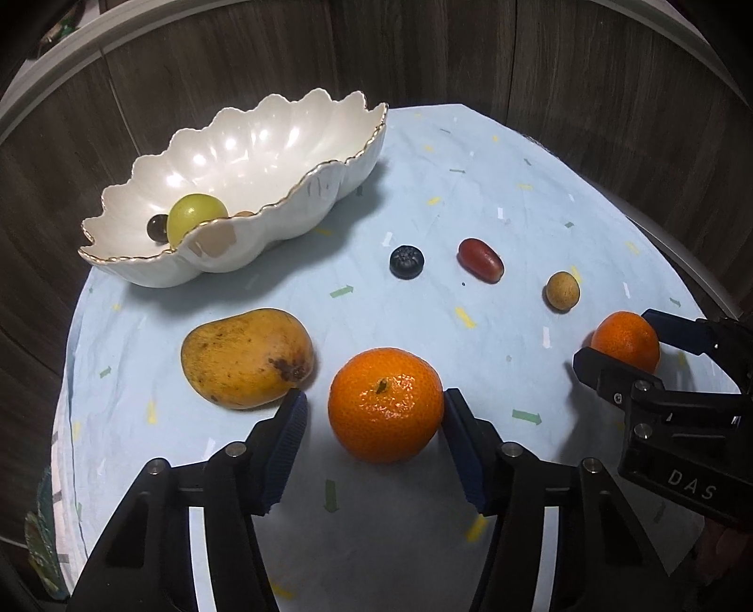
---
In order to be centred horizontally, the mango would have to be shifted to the right.
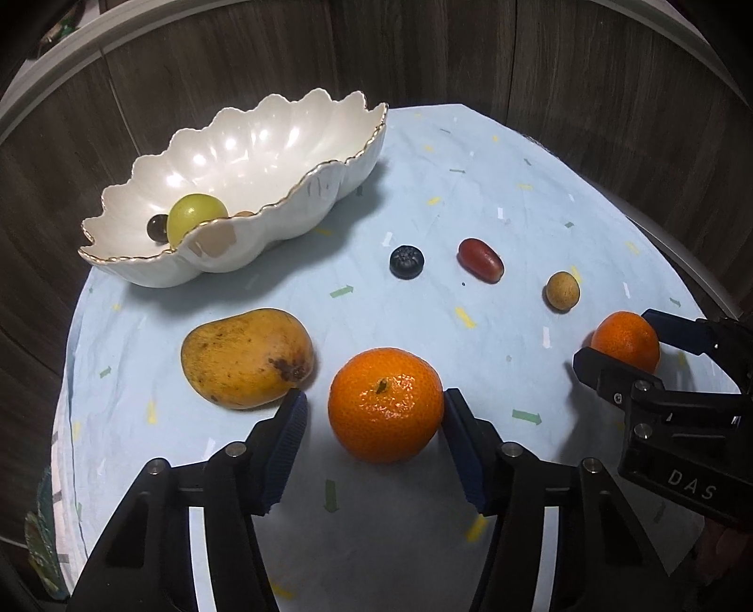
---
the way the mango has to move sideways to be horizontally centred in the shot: right.
